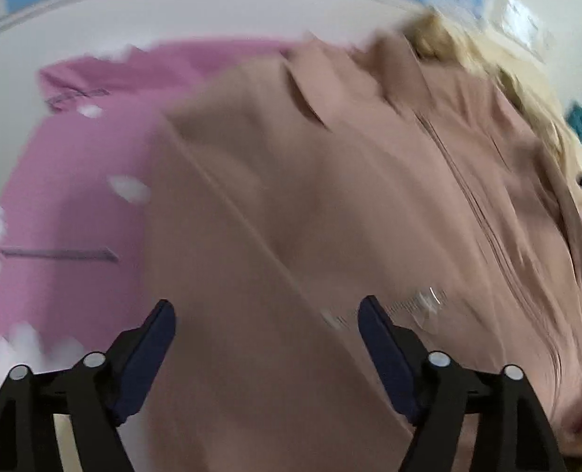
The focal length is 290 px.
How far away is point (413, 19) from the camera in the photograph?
1.088ft

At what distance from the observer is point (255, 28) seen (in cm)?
31.6

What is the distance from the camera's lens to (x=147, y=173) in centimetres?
19.4

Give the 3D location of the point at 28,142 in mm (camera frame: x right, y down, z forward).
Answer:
(-269, -96, 191)

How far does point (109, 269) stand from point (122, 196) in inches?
2.33

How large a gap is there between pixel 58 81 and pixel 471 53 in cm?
60.5

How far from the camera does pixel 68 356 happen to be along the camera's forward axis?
0.112m

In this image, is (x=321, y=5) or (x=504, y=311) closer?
(x=504, y=311)

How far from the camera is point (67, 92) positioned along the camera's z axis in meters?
0.276

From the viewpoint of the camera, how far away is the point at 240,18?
301mm

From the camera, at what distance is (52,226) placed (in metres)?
0.152

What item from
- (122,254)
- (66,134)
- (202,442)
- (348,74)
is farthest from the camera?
(348,74)

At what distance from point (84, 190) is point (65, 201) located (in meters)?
0.018

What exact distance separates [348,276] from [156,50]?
0.358m

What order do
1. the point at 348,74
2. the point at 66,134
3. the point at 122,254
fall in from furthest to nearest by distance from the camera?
the point at 348,74, the point at 66,134, the point at 122,254

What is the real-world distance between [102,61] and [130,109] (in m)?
0.138

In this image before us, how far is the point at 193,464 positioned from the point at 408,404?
0.348 ft

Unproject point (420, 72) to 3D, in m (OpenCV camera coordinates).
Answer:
(0.178, -0.213, 0.310)

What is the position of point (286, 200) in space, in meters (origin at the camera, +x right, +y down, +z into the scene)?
(-0.003, -0.024, 0.194)

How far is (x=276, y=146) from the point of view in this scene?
215mm

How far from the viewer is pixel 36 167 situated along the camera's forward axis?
0.176 metres

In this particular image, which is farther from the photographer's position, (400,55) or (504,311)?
(400,55)

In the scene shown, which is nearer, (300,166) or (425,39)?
(300,166)
